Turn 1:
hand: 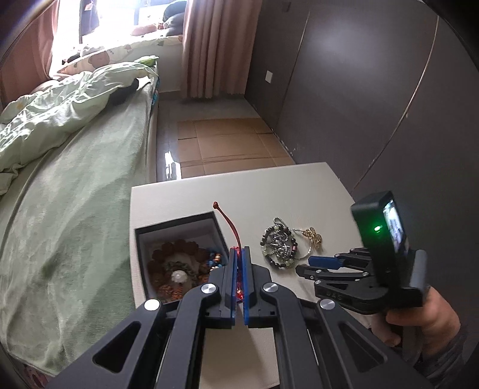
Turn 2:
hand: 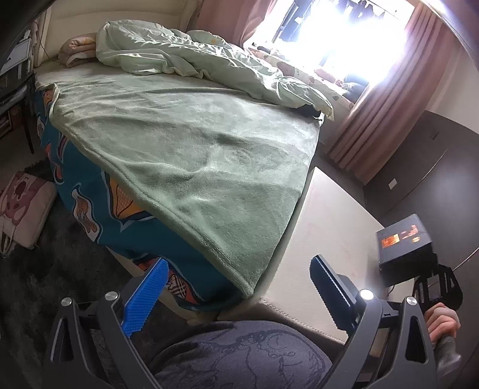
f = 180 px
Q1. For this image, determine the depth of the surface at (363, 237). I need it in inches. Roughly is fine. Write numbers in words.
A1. Thirteen inches.

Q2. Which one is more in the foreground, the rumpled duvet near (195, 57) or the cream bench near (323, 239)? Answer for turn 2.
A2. The cream bench.

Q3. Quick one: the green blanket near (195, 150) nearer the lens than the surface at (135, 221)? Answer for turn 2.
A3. No.

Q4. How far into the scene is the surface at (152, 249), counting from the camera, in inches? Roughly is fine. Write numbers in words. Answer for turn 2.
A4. Nine inches.

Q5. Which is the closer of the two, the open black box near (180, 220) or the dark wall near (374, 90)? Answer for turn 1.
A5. The open black box.

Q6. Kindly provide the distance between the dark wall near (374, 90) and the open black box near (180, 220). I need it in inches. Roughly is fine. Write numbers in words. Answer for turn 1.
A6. Thirty-one inches.

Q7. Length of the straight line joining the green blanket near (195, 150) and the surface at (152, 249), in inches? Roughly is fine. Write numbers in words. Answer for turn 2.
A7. Seven inches.

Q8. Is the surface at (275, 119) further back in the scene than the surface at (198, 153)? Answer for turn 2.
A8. Yes.

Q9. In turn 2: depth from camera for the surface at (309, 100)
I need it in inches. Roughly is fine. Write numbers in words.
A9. Twenty-eight inches.

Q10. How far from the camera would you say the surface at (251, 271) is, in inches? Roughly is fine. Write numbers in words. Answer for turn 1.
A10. Three inches.

